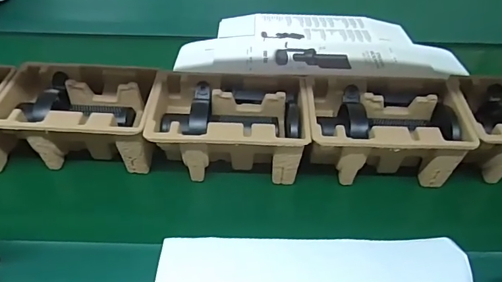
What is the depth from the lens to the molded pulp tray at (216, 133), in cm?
63.0
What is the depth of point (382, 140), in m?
0.582
